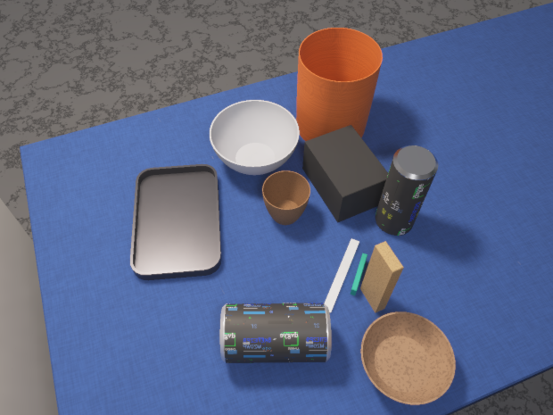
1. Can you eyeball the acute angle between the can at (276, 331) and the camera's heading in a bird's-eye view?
88°
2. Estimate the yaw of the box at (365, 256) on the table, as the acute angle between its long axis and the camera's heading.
19°
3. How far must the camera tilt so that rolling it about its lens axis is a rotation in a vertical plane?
56°
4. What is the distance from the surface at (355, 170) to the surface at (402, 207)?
8.5 centimeters
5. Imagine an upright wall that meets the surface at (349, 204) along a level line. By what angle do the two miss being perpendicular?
90°
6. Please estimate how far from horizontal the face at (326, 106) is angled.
89°
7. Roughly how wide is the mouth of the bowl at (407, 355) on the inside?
10.0 centimeters
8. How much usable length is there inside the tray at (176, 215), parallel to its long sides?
16.7 centimeters
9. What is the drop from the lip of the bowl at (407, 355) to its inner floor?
2.6 centimeters
